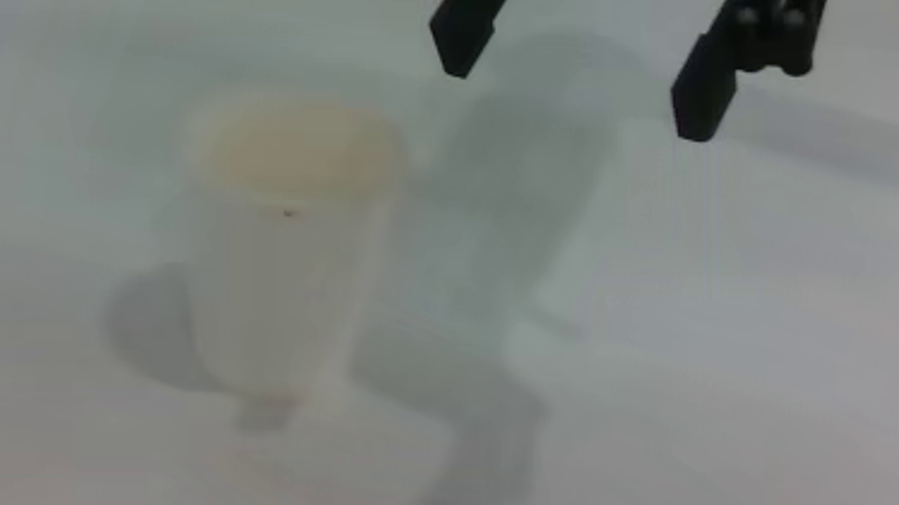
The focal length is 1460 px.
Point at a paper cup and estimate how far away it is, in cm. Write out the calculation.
Position in the image: (284, 244)
Edge pixels: (225, 386), (315, 95)
Size in the image = sqrt((315 - 225)^2 + (386 - 95)^2) = 305 px
Actual size: about 9.8 cm
Distance = focal length * actual size / size in the image = 1460 * 9.8 / 305 = 46.9 cm
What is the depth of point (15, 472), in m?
0.427
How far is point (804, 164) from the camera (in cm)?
64.3
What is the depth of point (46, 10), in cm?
70.1
